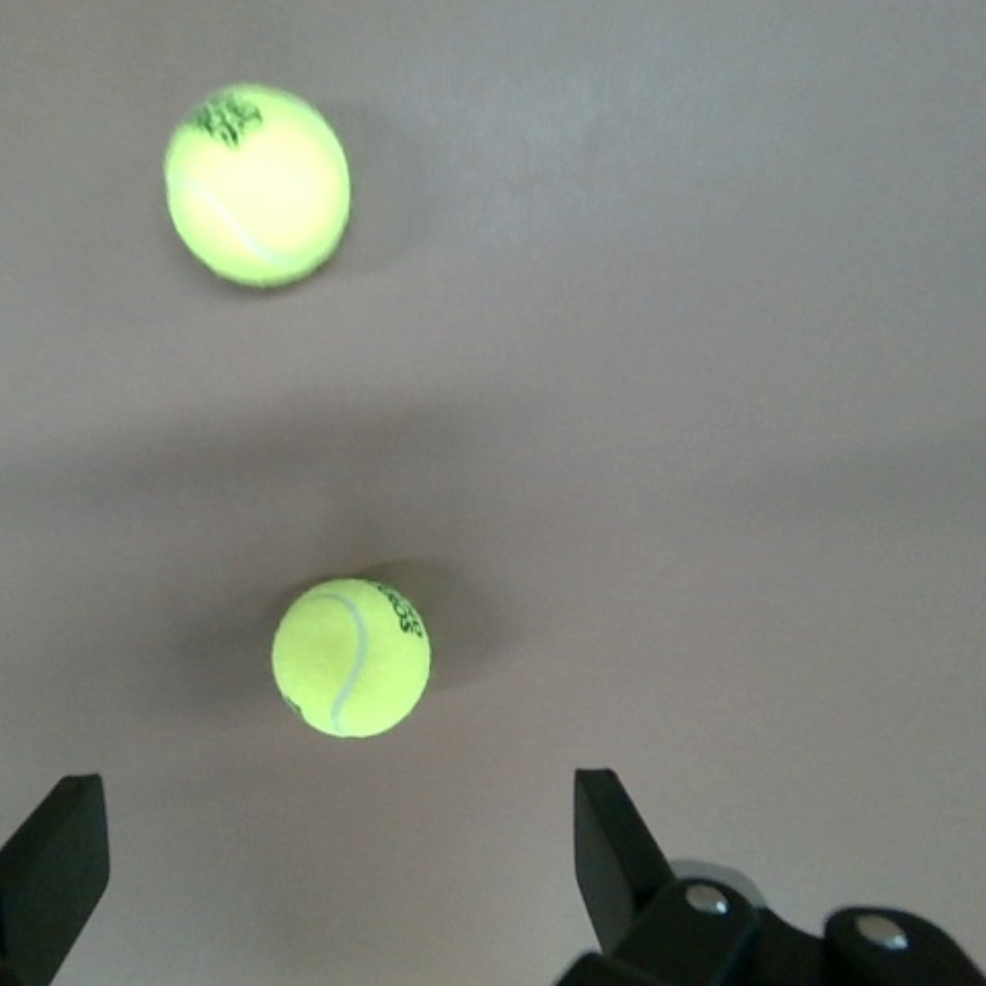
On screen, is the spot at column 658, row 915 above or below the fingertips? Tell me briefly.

The spot at column 658, row 915 appears below the fingertips in the picture.

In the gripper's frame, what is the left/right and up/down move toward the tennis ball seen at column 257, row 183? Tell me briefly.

Approximately 33 mm left and 152 mm up.

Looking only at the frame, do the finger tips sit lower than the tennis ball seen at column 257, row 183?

Yes.

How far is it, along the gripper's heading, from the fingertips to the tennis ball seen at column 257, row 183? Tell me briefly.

Estimated 120 mm.

